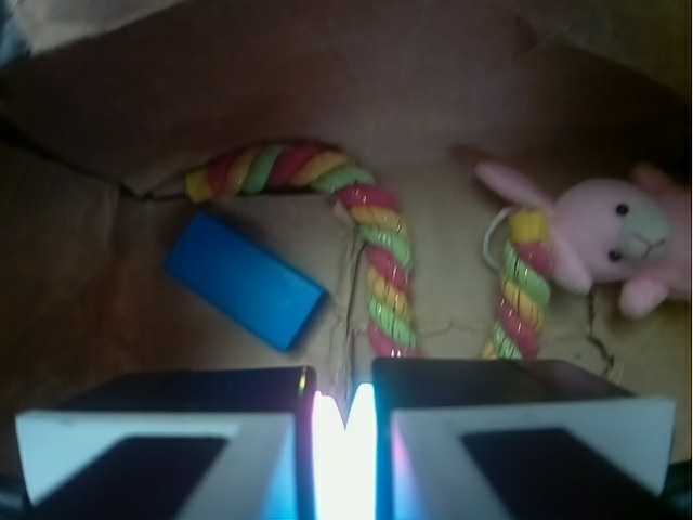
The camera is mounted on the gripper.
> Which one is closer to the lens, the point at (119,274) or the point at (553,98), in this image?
the point at (553,98)
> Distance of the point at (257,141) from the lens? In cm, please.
15.2 centimeters
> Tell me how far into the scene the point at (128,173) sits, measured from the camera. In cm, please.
14.4 centimeters
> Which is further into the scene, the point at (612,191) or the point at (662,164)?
the point at (662,164)
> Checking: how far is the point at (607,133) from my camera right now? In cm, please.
14.4 centimeters
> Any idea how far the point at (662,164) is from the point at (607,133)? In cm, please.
2.8 centimeters
